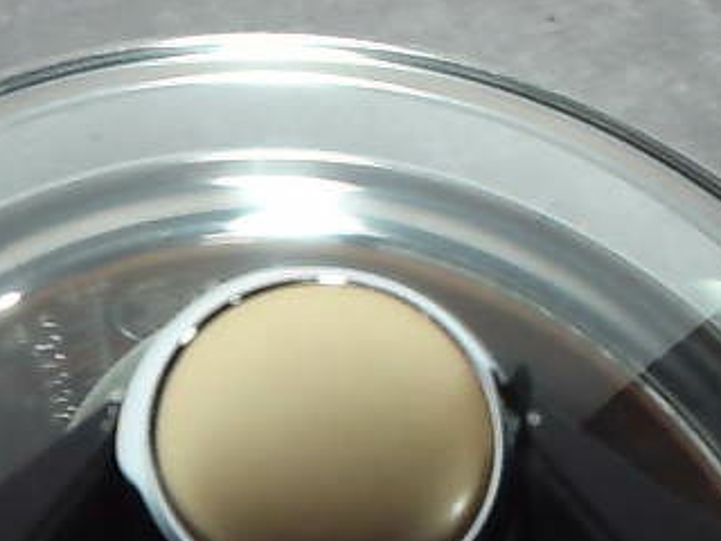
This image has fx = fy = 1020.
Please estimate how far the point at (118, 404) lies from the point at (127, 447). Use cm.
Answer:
1.9 centimeters
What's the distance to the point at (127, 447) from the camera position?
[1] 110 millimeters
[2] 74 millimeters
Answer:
[1]
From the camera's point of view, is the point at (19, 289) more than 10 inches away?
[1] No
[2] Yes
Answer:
[1]
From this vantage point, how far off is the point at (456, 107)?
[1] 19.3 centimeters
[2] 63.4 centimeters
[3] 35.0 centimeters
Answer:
[1]
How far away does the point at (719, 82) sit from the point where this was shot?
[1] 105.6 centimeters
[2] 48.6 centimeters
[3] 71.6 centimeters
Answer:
[2]
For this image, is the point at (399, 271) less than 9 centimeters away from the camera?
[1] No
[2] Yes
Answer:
[1]
